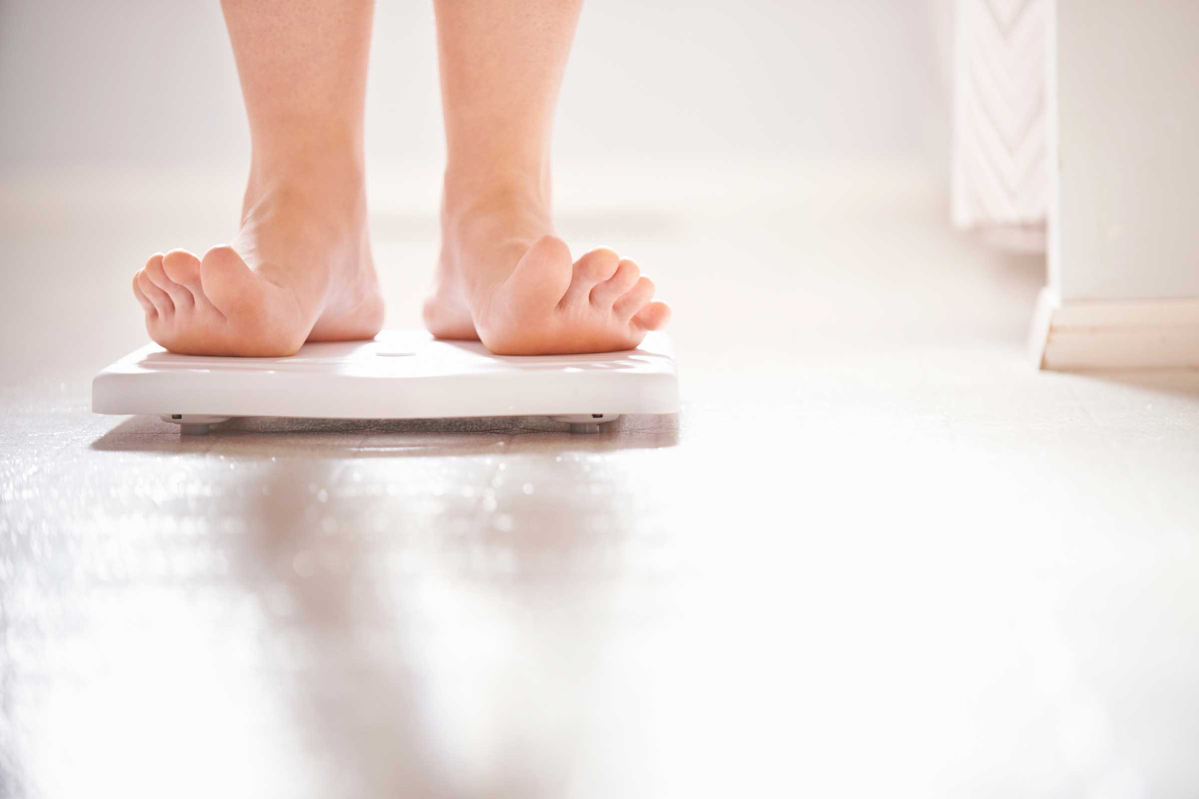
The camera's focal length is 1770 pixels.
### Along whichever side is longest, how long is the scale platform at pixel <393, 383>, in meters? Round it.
0.30 m

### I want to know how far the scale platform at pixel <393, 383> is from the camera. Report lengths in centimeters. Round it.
90 cm

